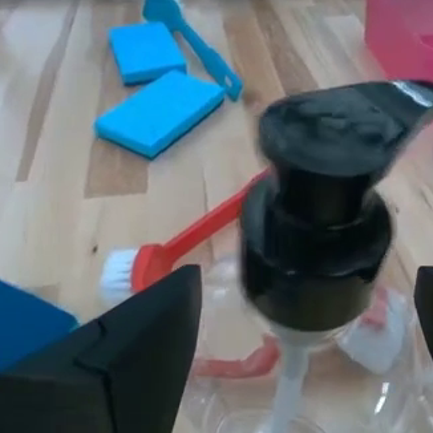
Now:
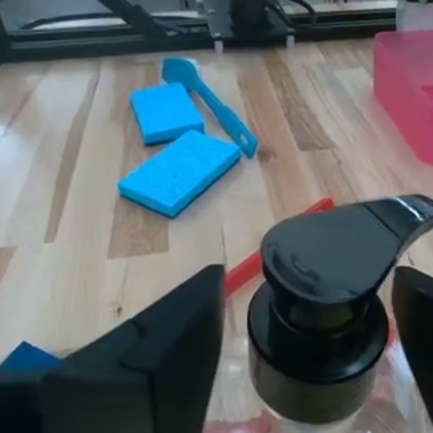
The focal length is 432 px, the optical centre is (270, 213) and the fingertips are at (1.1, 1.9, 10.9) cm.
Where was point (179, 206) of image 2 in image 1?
[159, 147]
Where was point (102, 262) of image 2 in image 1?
[78, 201]
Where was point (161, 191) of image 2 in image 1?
[140, 132]
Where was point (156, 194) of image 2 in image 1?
[134, 134]
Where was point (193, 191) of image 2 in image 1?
[173, 133]
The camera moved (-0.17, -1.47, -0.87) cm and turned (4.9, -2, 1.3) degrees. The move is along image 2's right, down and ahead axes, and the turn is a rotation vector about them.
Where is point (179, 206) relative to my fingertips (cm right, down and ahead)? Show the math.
Match in image 1: (159, 147)
Lens distortion: small
With the camera's turn undone = (159, 147) rotated by (-4.9, 2, -1.3) degrees = (175, 187)
Shift in y = 187 − 206 = -19 px
Pixels from centre = 187 − 213 = -26 px
Depth = (focal length × move down − pixels from centre × move ahead) / shift = (432 × (-1.47) − (-26) × (-0.87)) / (-19) = (-635.04 − 22.62) / (-19) = -657.66 / (-19) = 34.6 cm
Right of the camera = (x − centre x) × depth / focal length = (179 − 270) × 34.6 / 432 = -7.3 cm
Down from the camera = (y − centre y) × depth / focal length = (206 − 213) × 34.6 / 432 = -0.6 cm
From the fingertips = (right, down, depth) − fingertips = (-7.3, -0.6, 34.6) − (1.1, 1.9, 10.9) = (-8.4, -2.5, 23.7) cm
Between the fingers? no
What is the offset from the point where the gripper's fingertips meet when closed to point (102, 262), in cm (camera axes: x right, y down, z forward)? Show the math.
Match in image 1: (78, 201)
Lens distortion: small
With the camera's turn undone = (78, 201) rotated by (-4.9, 2, -1.3) degrees = (96, 242)
Shift in y = 242 − 262 = -20 px
Pixels from centre = 242 − 213 = 29 px
Depth = (focal length × move down − pixels from centre × move ahead) / shift = (432 × (-1.47) − 29 × (-0.87)) / (-20) = (-635.04 − (-25.23)) / (-20) = -609.81 / (-20) = 30.5 cm
Right of the camera = (x − centre x) × depth / focal length = (102 − 270) × 30.5 / 432 = -11.9 cm
Down from the camera = (y − centre y) × depth / focal length = (262 − 213) × 30.5 / 432 = 3.5 cm
From the fingertips = (right, down, depth) − fingertips = (-11.9, 3.5, 30.5) − (1.1, 1.9, 10.9) = (-13.0, 1.6, 19.6) cm
Between the fingers? no
